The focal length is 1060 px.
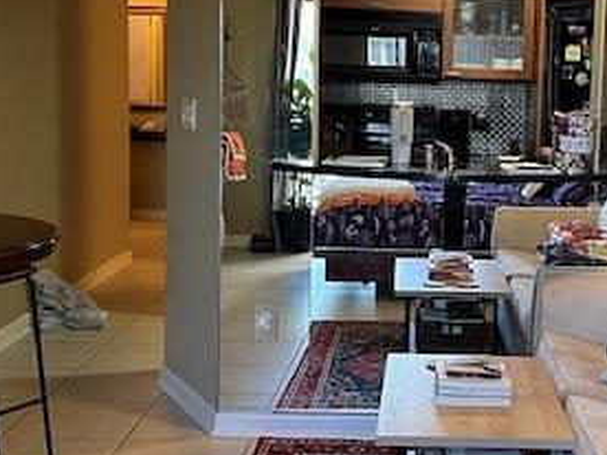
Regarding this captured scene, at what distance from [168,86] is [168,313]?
0.94 meters

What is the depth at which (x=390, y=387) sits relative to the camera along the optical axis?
9.40ft

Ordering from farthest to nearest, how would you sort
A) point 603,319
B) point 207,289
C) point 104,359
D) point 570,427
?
point 104,359 → point 207,289 → point 603,319 → point 570,427

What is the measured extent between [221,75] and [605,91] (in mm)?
1412

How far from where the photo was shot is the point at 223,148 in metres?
3.99

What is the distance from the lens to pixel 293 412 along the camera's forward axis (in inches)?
158

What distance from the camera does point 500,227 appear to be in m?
4.02

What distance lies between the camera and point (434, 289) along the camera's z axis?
12.3ft

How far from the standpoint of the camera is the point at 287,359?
13.4 ft

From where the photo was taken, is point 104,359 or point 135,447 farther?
point 104,359

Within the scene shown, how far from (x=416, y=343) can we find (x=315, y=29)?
1217 mm

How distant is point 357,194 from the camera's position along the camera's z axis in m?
4.00

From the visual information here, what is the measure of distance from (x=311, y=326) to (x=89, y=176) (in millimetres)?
2755

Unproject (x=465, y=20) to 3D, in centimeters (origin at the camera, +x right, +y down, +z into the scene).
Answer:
(59, -76, 387)

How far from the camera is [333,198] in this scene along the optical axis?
4007 mm

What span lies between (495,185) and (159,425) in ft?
5.12

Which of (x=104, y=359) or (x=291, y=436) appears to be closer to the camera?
(x=291, y=436)

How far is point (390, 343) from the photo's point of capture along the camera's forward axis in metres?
4.03

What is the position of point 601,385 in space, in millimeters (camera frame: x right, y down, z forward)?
(866, 463, 3037)

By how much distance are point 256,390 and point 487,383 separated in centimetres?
151

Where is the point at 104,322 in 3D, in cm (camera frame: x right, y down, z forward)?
(-101, 48, 571)

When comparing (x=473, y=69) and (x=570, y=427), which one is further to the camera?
(x=473, y=69)

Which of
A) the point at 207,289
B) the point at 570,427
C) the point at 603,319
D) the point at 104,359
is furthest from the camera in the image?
the point at 104,359
